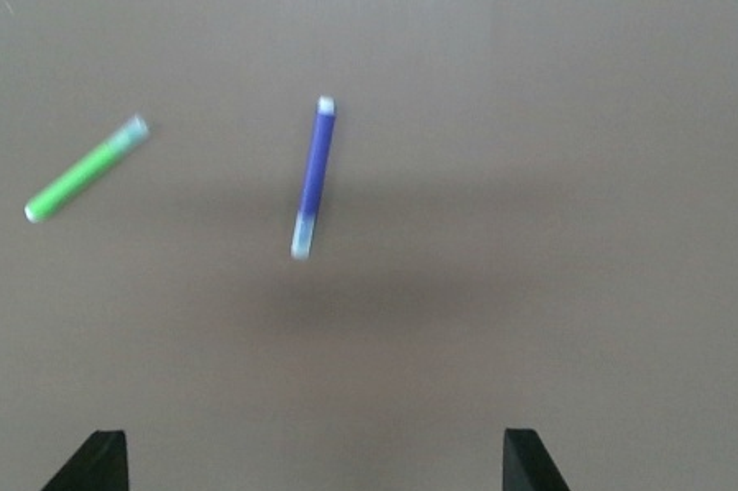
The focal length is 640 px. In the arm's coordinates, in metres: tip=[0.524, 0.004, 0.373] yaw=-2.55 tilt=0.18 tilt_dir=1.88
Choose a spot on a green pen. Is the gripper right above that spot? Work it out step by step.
Green pen: pixel (133, 132)
Going straight down, the gripper lands at: (366, 161)
Offset right in the image ≈ -0.193 m
Offset up in the image ≈ 0.028 m
Image right, in the arm's axes = (cos(yaw), sin(yaw)) = (cos(-2.55), sin(-2.55)) = (-0.830, -0.558)
Image up, in the arm's axes = (-sin(yaw), cos(yaw)) = (0.558, -0.830)
Move = offset right * image right + offset up * image up = -0.193 * (-0.830, -0.558) + 0.028 * (0.558, -0.830) = (0.176, 0.084) m
New position = tip + move = (0.524, 0.004) + (0.176, 0.084) = (0.700, 0.088) m
Distance to move = sqrt(0.176^2 + 0.084^2) = 0.195 m
Lined up (within 0.02 m)? 0.195 >= 0.02, so no
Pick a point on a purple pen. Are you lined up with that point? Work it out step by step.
Purple pen: pixel (324, 115)
Going straight down, the gripper lands at: (366, 161)
Offset right in the image ≈ -0.034 m
Offset up in the image ≈ 0.040 m
Image right, in the arm's axes = (cos(yaw), sin(yaw)) = (cos(-2.55), sin(-2.55)) = (-0.830, -0.558)
Image up, in the arm's axes = (-sin(yaw), cos(yaw)) = (0.558, -0.830)
Move = offset right * image right + offset up * image up = -0.034 * (-0.830, -0.558) + 0.040 * (0.558, -0.830) = (0.051, -0.014) m
New position = tip + move = (0.524, 0.004) + (0.051, -0.014) = (0.575, -0.010) m
Distance to move = sqrt(0.051^2 + (-0.014)^2) = 0.053 m
Lined up (within 0.02 m)? 0.053 >= 0.02, so no
